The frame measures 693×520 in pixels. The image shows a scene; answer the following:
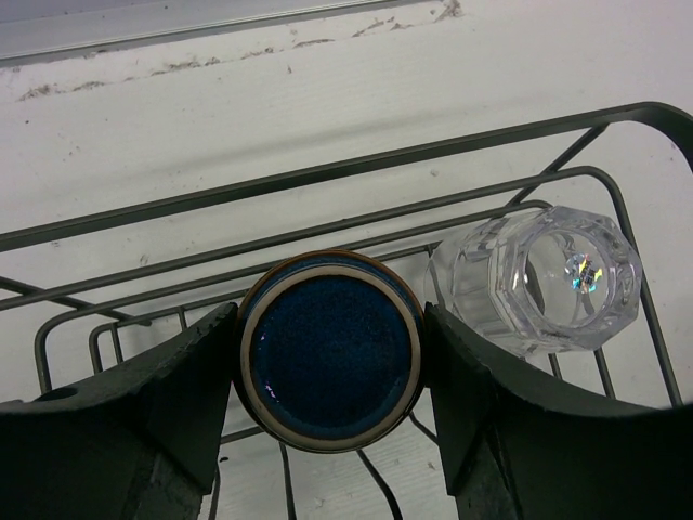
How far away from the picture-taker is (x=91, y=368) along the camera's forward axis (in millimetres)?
206

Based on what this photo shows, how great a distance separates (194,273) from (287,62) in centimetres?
12.8

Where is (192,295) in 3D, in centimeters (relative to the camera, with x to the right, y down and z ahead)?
(-8.2, 1.6, 21.5)

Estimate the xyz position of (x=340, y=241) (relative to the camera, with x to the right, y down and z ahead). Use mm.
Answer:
(-7, -12, 227)

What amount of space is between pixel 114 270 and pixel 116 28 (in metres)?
0.142

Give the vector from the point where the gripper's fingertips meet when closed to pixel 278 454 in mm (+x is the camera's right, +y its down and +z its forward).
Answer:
(-29, 71, 62)

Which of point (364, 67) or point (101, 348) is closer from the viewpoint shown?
point (101, 348)

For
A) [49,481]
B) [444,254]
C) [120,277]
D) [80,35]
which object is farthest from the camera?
[80,35]

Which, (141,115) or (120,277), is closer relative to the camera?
(120,277)

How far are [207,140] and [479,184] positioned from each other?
152mm

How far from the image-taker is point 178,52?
230mm

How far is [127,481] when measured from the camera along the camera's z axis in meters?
0.088

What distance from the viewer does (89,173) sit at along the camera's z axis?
0.217m

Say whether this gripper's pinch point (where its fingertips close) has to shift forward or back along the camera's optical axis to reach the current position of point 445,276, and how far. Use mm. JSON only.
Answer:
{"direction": "forward", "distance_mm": 33}

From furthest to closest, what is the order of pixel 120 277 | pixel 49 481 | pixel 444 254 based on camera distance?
pixel 444 254 → pixel 120 277 → pixel 49 481

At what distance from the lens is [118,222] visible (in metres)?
0.112

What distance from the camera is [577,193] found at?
24.6 cm

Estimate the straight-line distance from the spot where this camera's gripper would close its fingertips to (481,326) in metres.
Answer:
0.057

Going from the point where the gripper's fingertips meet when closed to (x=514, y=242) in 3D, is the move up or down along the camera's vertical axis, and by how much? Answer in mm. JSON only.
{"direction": "up", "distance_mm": 32}

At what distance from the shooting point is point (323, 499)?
210 millimetres

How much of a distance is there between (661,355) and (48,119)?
1.000 feet

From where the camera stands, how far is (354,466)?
0.214m

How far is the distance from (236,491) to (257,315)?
0.447 feet

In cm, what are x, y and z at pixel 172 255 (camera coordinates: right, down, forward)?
(-9.3, -0.4, 21.7)

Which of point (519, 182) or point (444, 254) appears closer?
point (519, 182)

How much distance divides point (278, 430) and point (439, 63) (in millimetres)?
220

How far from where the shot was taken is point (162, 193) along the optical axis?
22.0cm
